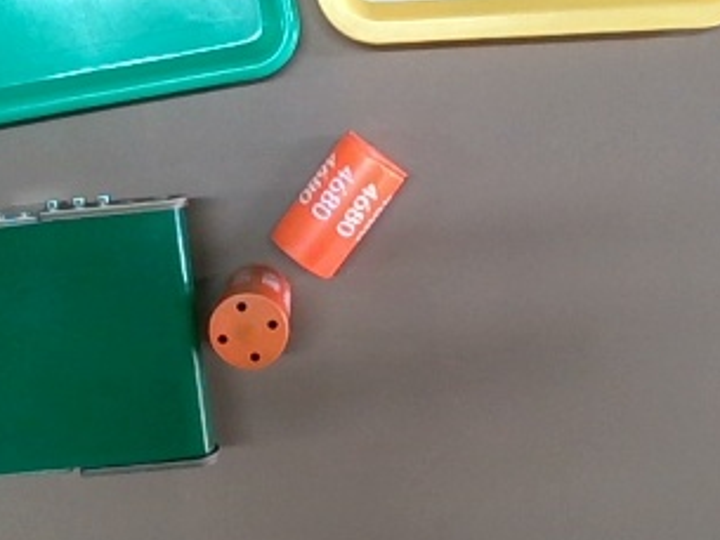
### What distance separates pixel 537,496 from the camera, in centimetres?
63.4 centimetres

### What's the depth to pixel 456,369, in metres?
0.610 metres

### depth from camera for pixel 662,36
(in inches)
22.4 inches

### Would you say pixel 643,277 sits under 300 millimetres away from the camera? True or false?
False

